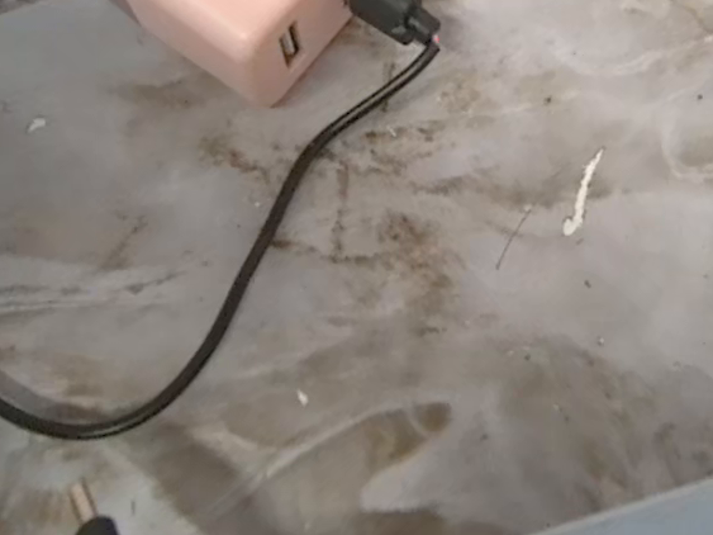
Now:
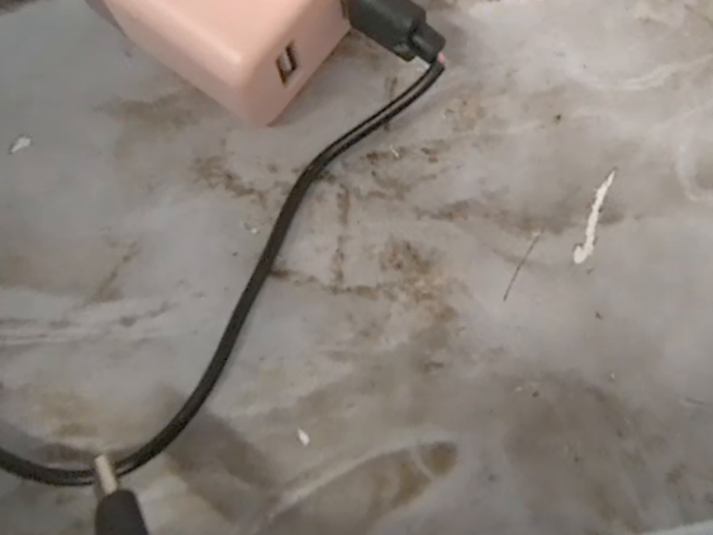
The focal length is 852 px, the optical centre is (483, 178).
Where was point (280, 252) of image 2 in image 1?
[281, 225]
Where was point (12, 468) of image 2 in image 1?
[22, 424]
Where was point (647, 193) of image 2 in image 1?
[634, 169]
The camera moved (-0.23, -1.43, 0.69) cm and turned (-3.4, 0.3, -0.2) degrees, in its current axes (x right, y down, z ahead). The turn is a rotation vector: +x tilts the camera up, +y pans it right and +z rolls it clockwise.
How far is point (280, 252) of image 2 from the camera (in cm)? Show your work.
Match in image 1: (281, 225)
Lens distortion: small
Without the rotation = (281, 225) rotated by (3.4, -0.3, 0.2) degrees = (277, 174)
Disparity in y = 174 − 252 = -78 px
Pixels from centre = 174 − 178 = -4 px
Depth = (focal length × move down − pixels from centre × move ahead) / disparity = (852 × (-1.43) − (-4) × 0.69) / (-78) = (-1218.36 − (-2.76)) / (-78) = -1215.6 / (-78) = 15.6 cm
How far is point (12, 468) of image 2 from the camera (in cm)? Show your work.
Match in image 1: (22, 424)
Lens distortion: small, but non-square pixels can throw off triangulation
Depth ≈ 14.1 cm
